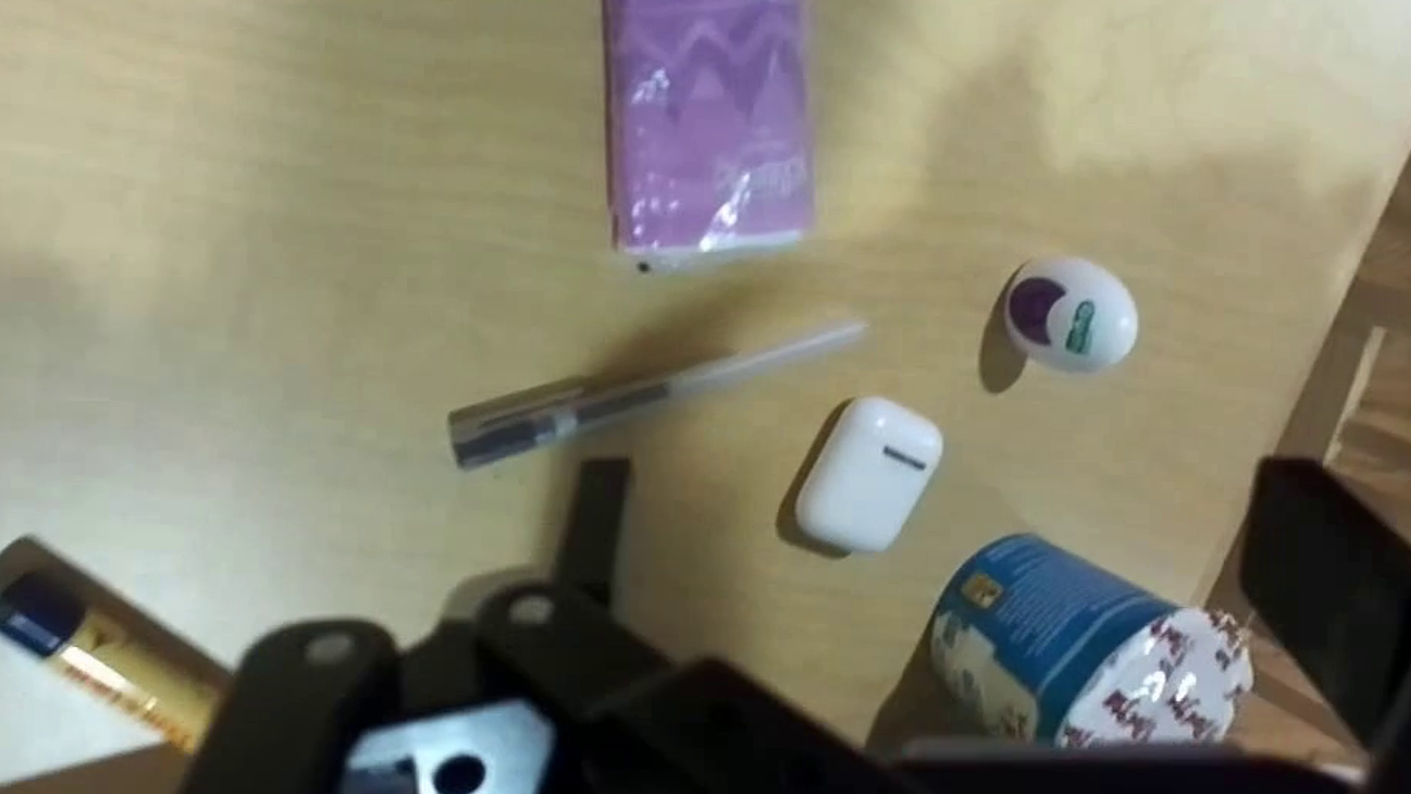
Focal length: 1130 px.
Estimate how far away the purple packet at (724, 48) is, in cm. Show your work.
Actual size ≈ 5.5 cm
Edges: (604, 50), (808, 48)
Size in the image = √((808 − 604)² + (50 − 48)²) = 204 px
Depth = focal length × actual size / size in the image = 1130 × 5.5 / 204 = 30.5 cm
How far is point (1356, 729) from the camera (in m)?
0.134
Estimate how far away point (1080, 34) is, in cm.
38.2
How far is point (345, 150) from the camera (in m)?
0.280
